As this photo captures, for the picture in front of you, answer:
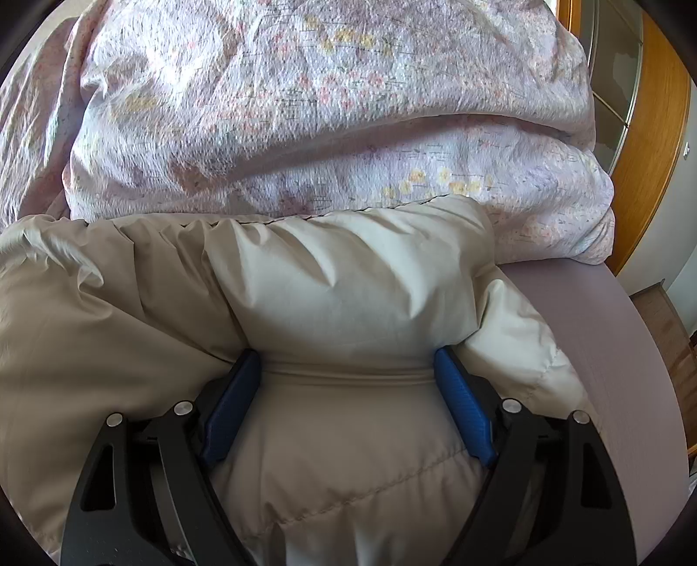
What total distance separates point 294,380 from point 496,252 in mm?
171

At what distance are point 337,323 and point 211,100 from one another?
14.5cm

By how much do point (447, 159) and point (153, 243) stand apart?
0.175 m

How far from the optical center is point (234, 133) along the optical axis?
12.5 centimetres

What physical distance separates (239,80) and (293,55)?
0.110 feet

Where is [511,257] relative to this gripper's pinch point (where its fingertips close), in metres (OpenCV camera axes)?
(0.133, -0.057, 0.061)

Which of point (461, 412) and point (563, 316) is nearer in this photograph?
point (461, 412)

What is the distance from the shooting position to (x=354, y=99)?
12.0cm

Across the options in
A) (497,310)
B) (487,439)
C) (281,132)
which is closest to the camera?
(487,439)

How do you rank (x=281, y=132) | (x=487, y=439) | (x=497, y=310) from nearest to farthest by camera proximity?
(x=487, y=439) < (x=497, y=310) < (x=281, y=132)

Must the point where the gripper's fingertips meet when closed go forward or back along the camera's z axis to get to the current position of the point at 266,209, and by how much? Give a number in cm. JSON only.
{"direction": "forward", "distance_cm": 4.1}

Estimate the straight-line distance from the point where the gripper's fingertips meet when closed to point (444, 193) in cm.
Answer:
11.7

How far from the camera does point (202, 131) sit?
0.122m

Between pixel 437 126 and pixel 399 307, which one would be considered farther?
pixel 437 126

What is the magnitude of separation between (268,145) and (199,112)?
2.03 inches

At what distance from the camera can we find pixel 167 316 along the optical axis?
90 mm

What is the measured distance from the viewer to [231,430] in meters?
0.076

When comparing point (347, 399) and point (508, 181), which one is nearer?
point (347, 399)

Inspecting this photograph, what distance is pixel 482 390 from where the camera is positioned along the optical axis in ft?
0.261

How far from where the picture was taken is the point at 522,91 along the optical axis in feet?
0.410

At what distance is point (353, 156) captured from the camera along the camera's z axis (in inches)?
6.37

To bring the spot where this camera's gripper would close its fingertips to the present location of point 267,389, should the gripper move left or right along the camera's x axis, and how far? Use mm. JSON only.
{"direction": "left", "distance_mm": 37}

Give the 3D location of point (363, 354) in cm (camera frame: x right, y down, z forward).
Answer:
(0.6, 2.9, 10.6)

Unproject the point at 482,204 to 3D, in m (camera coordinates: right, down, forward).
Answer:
(0.089, -0.052, 0.157)

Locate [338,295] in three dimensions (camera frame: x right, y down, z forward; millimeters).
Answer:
(-3, 5, 96)

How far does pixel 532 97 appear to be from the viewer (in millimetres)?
127

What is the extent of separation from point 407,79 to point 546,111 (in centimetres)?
12.6
